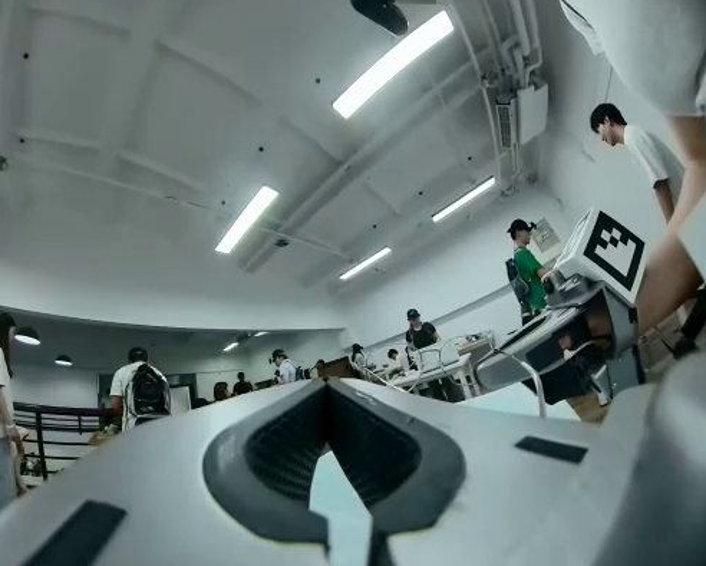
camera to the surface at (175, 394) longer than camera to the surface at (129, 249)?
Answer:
no
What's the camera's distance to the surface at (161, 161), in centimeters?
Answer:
The distance from the camera to the surface at (161, 161) is 187 centimeters.
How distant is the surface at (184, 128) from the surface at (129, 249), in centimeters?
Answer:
A straight line from the surface at (129, 249) to the surface at (184, 128) would be 206 centimeters long.
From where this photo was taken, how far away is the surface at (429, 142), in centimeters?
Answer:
The surface at (429, 142) has a depth from the camera of 280 centimeters.
